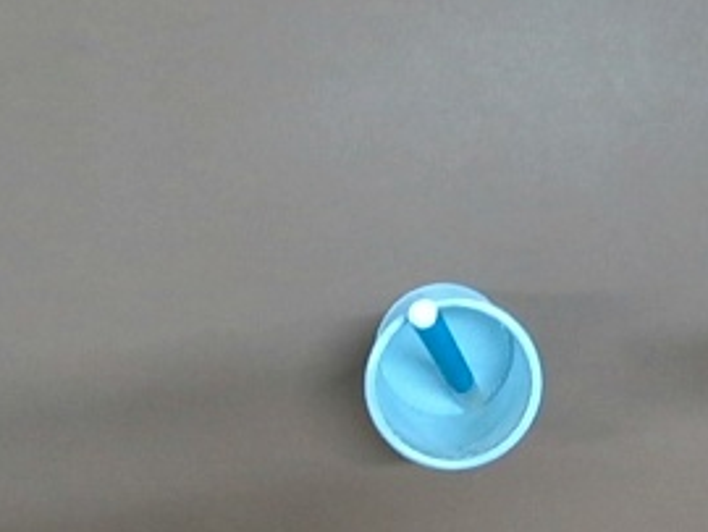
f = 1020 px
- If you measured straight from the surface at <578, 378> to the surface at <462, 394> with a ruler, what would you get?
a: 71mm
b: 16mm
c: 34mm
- a
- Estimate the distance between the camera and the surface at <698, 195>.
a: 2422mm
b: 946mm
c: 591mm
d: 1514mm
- c
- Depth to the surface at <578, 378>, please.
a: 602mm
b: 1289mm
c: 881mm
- a
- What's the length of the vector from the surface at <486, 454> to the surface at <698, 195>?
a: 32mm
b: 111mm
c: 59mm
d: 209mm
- d
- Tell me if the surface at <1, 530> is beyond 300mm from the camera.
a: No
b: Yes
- b
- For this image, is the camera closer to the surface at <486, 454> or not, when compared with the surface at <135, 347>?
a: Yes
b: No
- a
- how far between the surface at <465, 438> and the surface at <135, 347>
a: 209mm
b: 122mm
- a
